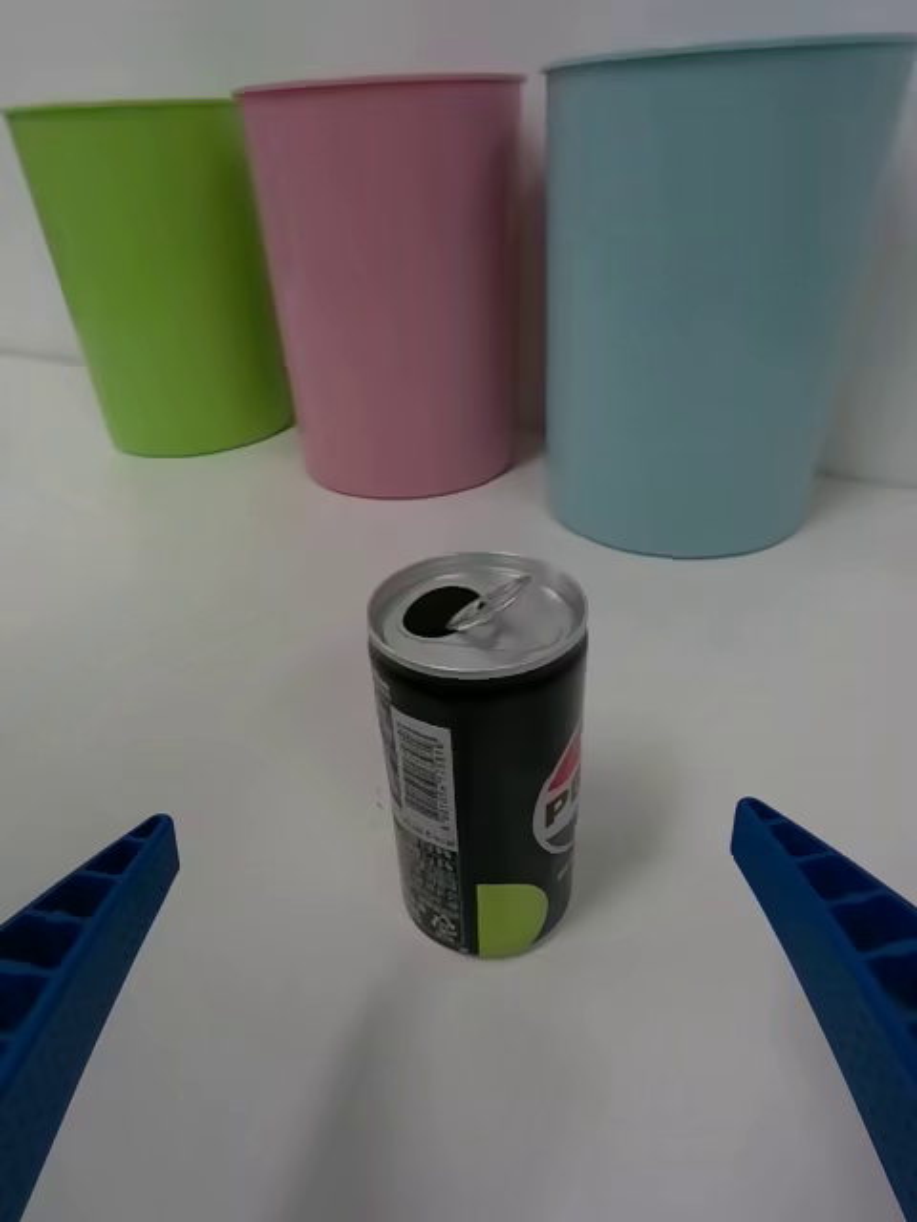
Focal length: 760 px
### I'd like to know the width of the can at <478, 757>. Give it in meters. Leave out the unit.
0.047

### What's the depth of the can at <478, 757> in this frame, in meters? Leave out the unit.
0.166

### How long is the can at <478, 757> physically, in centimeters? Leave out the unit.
11.1

